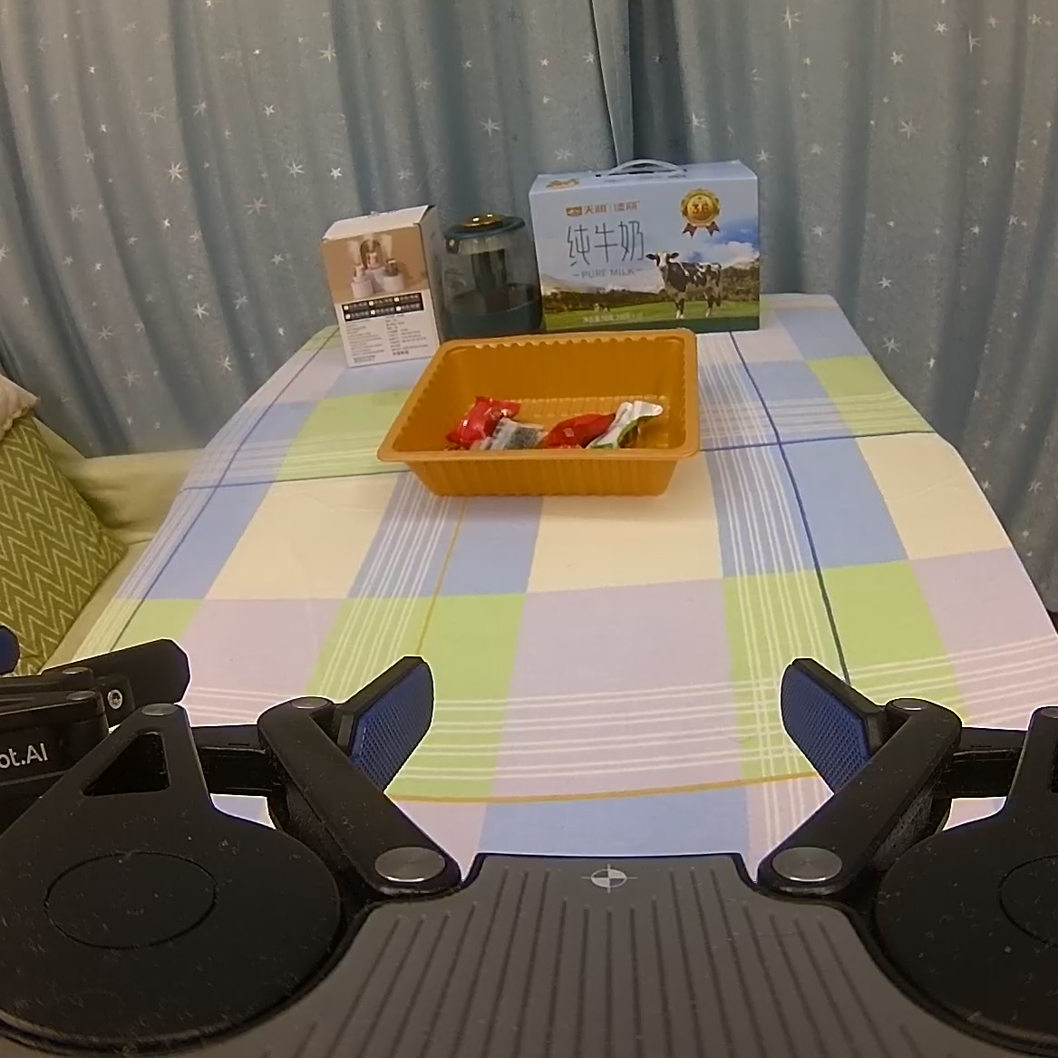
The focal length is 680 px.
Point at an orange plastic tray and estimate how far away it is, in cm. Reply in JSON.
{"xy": [561, 376], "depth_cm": 70.9}
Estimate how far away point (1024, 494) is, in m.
1.258
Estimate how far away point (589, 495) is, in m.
0.595
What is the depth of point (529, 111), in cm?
81.9
